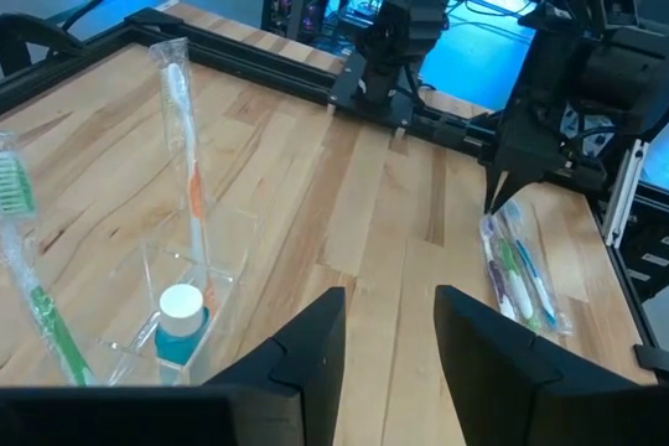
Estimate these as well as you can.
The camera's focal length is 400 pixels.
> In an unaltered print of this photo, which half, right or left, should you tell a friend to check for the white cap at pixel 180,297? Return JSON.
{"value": "left"}
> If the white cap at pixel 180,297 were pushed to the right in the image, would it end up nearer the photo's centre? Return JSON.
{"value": "yes"}
